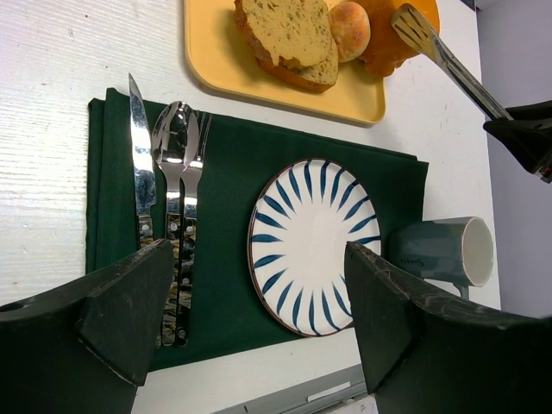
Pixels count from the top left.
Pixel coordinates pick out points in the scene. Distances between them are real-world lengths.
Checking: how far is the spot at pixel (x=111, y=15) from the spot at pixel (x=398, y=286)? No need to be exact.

around 13 in

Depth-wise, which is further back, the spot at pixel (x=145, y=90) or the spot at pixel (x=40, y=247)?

the spot at pixel (x=145, y=90)

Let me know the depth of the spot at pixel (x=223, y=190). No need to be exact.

around 13 in

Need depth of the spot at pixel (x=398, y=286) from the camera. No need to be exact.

around 4 in

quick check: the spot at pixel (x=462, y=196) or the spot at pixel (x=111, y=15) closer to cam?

the spot at pixel (x=111, y=15)

